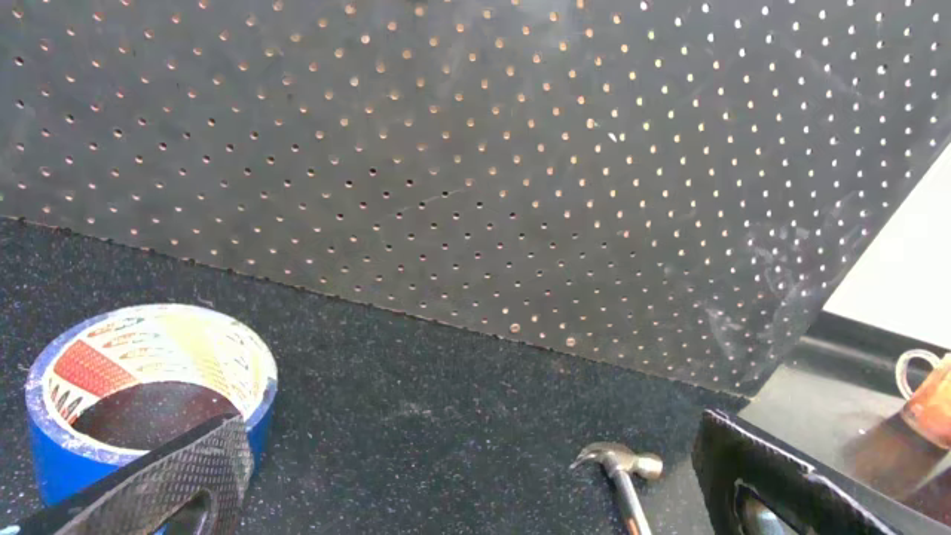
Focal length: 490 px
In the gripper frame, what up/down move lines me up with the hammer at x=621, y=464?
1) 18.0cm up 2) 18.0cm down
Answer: 2
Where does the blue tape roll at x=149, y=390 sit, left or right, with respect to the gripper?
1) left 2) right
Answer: 1
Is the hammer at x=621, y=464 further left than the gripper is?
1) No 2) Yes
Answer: 1
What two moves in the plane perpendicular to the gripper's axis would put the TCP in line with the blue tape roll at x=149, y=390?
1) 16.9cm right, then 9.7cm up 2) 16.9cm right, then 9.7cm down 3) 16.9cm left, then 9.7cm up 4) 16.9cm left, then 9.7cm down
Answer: 4
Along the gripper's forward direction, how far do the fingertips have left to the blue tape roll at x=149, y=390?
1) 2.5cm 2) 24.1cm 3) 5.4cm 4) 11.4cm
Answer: 4
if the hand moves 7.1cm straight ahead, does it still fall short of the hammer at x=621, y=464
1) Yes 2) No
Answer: 1
